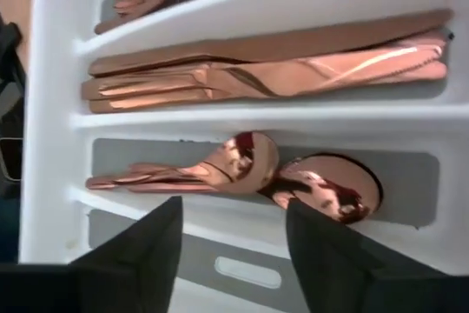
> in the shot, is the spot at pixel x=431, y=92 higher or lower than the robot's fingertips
Higher.
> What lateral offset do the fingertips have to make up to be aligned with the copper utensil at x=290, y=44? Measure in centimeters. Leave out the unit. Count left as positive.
-3.5
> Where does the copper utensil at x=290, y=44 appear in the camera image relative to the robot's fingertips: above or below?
Above.
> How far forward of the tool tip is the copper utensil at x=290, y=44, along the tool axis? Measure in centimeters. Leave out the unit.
6.8
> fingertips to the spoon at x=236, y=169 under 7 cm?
Yes.
